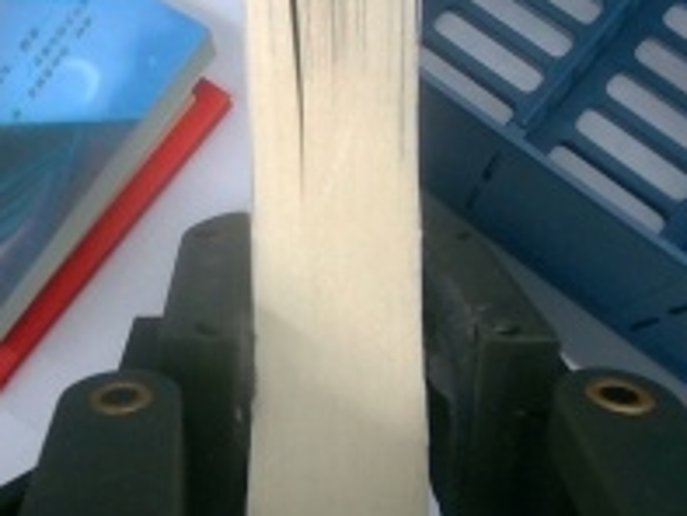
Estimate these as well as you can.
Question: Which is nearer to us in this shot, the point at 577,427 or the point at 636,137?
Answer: The point at 577,427.

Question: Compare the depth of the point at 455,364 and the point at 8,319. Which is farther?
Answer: The point at 8,319.

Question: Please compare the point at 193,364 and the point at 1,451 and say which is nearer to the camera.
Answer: The point at 193,364.

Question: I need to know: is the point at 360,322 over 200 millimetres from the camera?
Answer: No.

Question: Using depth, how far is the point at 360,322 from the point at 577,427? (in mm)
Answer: 25 millimetres.

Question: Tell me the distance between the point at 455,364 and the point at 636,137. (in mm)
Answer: 309 millimetres.

